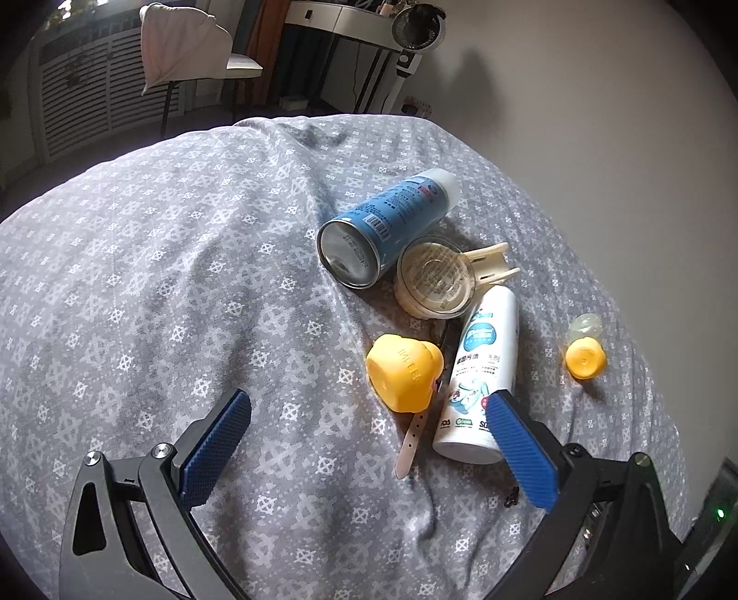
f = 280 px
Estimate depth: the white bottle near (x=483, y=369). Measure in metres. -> about 0.157 m
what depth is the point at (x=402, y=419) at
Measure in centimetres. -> about 15.7 cm
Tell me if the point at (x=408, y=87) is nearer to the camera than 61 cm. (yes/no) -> no
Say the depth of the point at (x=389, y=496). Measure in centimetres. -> about 13.3 cm
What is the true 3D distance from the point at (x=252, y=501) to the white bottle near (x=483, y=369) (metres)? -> about 0.148 m
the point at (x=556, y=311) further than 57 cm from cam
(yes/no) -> no
